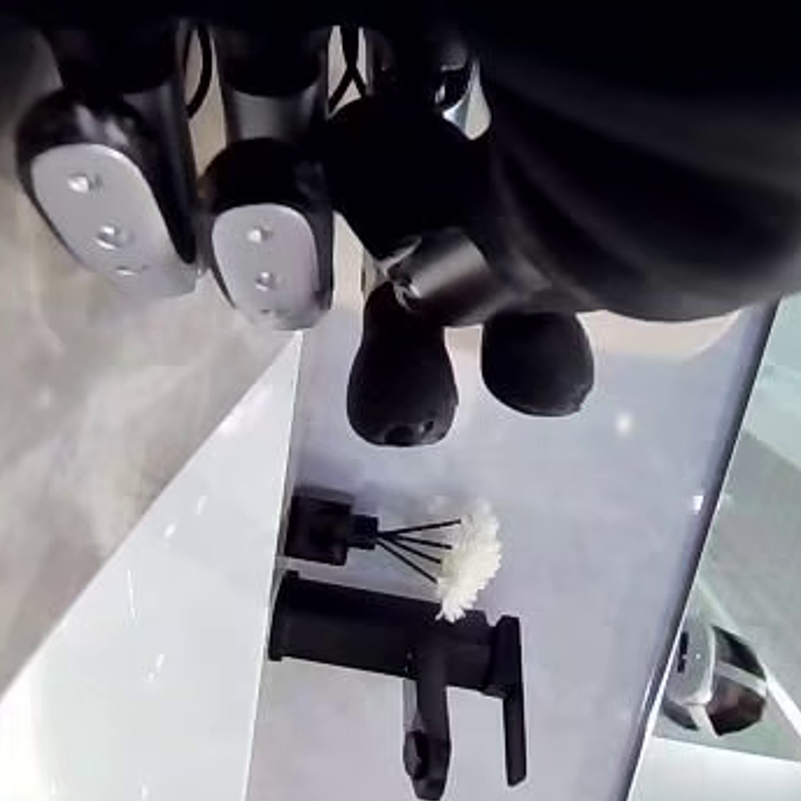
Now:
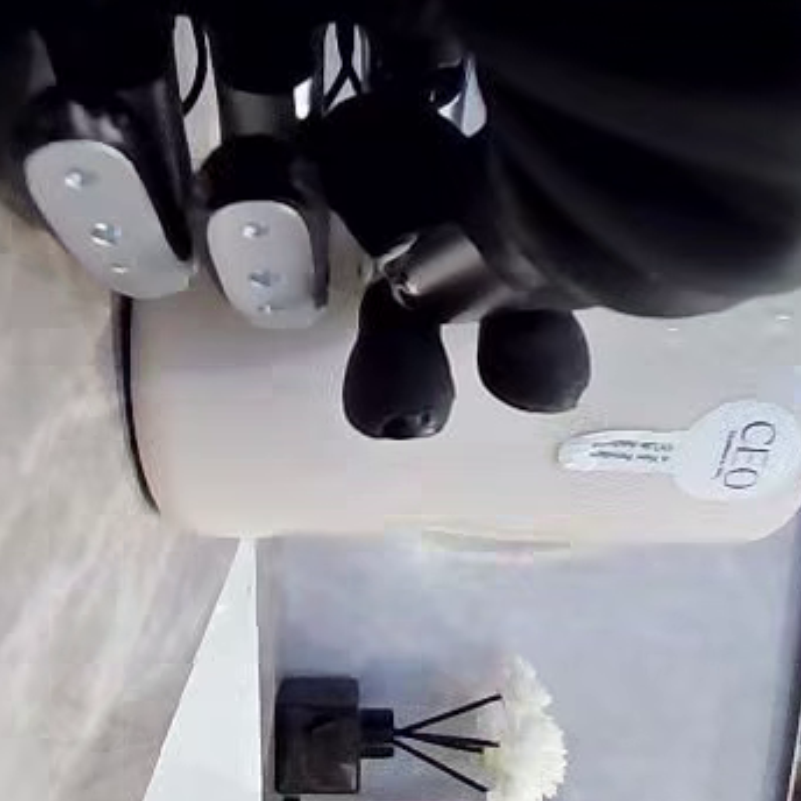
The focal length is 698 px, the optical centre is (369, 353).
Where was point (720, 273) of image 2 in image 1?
on the gripper
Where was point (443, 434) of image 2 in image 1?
hidden
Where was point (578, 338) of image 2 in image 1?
on the gripper
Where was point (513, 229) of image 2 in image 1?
on the gripper
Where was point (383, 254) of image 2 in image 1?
on the gripper
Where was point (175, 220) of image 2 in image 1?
on the gripper
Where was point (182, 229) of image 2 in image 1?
on the gripper
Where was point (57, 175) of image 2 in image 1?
on the gripper
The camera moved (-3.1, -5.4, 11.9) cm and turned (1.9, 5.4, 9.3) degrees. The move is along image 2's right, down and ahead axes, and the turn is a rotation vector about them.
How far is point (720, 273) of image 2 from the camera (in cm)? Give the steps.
Match in image 1: it moves with the camera, so can't triangulate
Estimated depth ≈ 5.8 cm
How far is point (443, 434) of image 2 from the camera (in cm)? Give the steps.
Match in image 1: hidden, so can't triangulate
Estimated depth ≈ 12.6 cm
